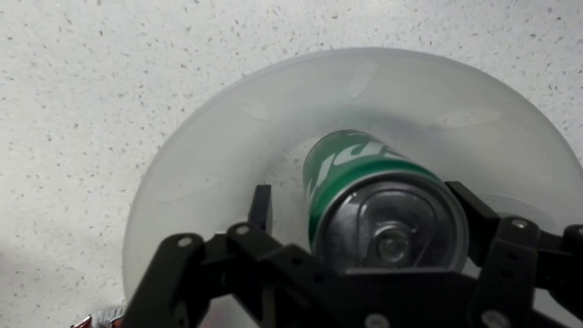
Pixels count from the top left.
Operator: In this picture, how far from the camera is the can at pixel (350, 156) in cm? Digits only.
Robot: 14.9
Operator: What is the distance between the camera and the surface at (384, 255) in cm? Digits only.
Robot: 12.8
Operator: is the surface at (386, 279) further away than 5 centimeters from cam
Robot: Yes.
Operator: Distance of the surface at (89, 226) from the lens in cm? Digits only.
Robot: 23.6
